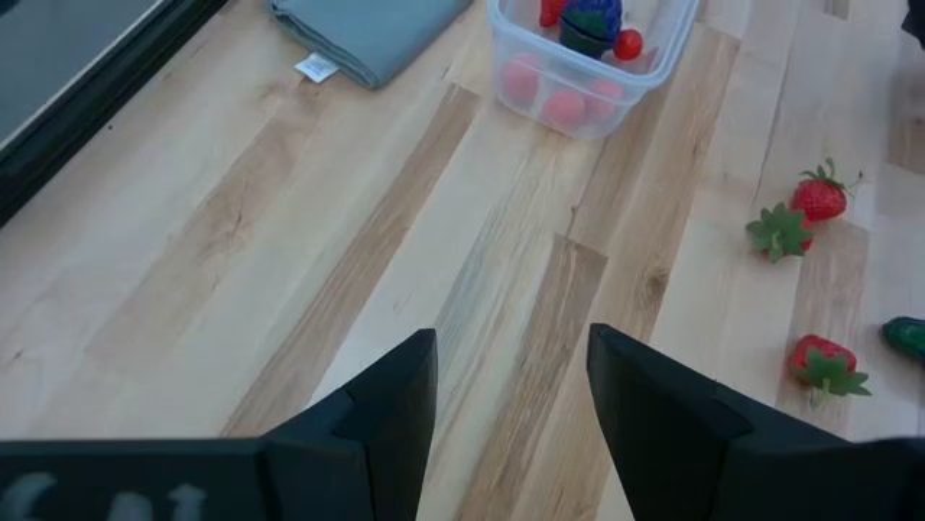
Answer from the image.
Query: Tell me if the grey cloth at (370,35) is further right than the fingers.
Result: No.
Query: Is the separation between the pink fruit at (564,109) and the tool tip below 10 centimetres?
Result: No.
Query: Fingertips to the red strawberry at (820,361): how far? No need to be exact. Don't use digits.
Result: Twenty-seven centimetres.
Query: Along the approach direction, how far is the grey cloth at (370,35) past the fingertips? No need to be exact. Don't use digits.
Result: Thirty centimetres.
